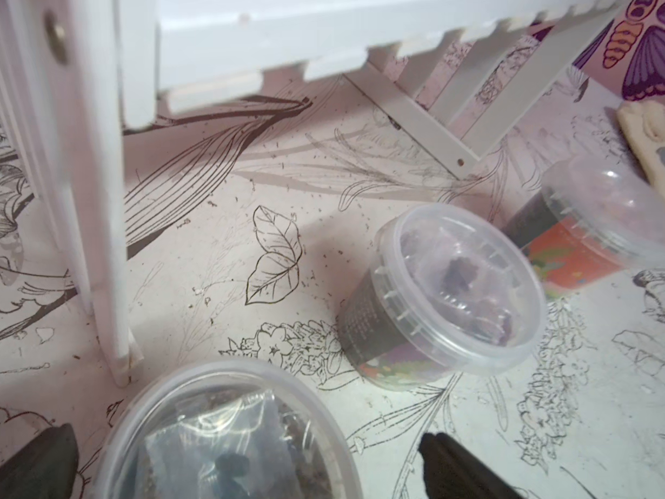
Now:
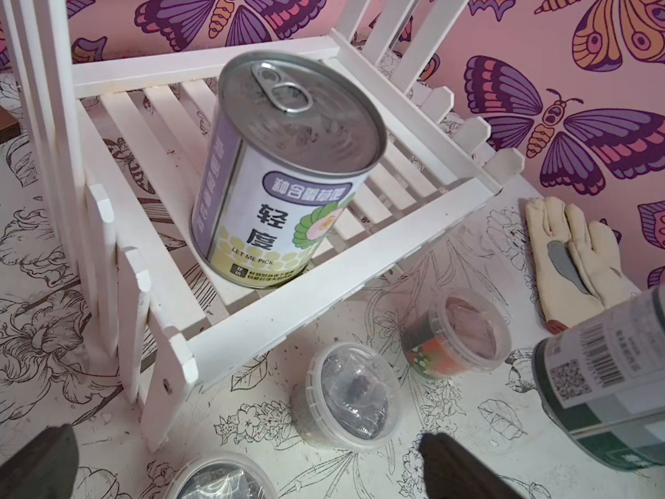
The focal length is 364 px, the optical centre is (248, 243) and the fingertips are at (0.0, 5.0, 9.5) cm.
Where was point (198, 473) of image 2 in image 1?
[182, 395]
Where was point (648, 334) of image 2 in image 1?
out of view
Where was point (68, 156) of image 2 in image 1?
out of view
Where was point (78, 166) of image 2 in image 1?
out of view
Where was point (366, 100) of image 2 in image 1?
out of view
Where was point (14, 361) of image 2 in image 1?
out of view
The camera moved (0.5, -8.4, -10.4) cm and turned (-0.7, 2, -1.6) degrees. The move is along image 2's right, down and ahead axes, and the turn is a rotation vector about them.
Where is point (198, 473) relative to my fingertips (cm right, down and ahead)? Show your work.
In image 1: (182, 395)
Lens distortion: small, but non-square pixels can throw off triangulation
Estimated depth ≈ 20.4 cm
Right of the camera ≈ -2.8 cm
Down from the camera ≈ 12.1 cm
From the fingertips = (right, down, depth) - fingertips = (-2.8, 12.1, 20.4) - (0.0, 5.0, 9.5) = (-2.8, 7.1, 10.9) cm
Between the fingers? no
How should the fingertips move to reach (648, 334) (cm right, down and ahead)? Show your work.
In image 1: out of view, so can't triangulate
Estimated depth ≈ 17.0 cm
Right of the camera ≈ 18.8 cm
Down from the camera ≈ 4.0 cm
From the fingertips = (right, down, depth) - fingertips = (18.8, 4.0, 17.0) - (0.0, 5.0, 9.5) = (18.8, -1.0, 7.5) cm
Between the fingers? no
